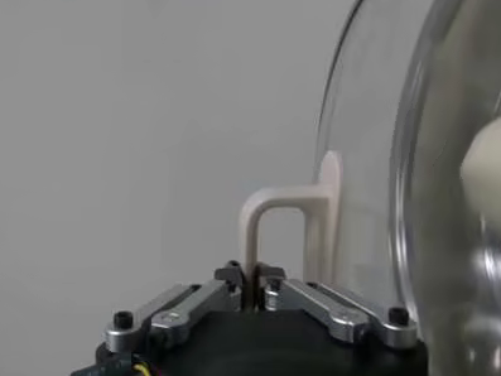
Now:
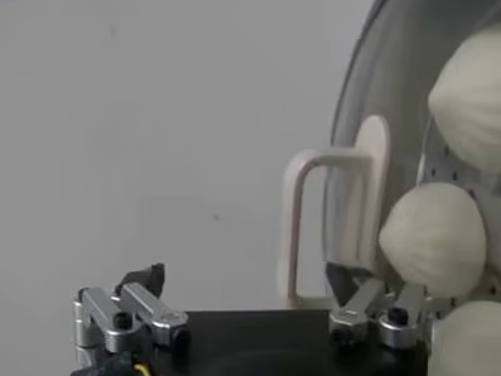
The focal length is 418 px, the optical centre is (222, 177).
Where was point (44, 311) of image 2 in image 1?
[60, 240]
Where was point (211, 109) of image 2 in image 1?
[257, 41]
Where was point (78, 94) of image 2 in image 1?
[117, 10]
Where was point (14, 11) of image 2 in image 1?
out of view
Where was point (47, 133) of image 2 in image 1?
[79, 50]
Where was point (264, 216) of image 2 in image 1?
[301, 161]
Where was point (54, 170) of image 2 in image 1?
[84, 92]
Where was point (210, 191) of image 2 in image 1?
[247, 129]
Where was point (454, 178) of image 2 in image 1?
out of view
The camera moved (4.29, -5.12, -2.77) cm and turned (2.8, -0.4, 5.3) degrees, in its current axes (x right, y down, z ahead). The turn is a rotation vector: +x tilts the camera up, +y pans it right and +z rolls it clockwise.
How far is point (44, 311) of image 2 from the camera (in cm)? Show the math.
In image 1: (60, 240)
Lens distortion: small
Corrected for the turn = (60, 240) rotated by (-2.8, 0.4, -5.3) degrees = (69, 276)
Parallax in y = 276 - 311 = -35 px
Pixels from centre = 276 - 177 = 99 px
Depth = (focal length × move down - pixels from centre × move ahead) / parallax = (418 × (-5.12) - 99 × (-2.77)) / (-35) = (-2140.16 - (-274.23)) / (-35) = -1865.93 / (-35) = 53.3 cm
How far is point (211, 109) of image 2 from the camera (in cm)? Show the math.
In image 1: (257, 41)
Lens distortion: small
Corrected for the turn = (257, 41) rotated by (-2.8, 0.4, -5.3) degrees = (248, 60)
Parallax in y = 60 - 109 = -49 px
Pixels from centre = 60 - 177 = -117 px
Depth = (focal length × move down - pixels from centre × move ahead) / parallax = (418 × (-5.12) - (-117) × (-2.77)) / (-49) = (-2140.16 - 324.09) / (-49) = -2464.25 / (-49) = 50.3 cm
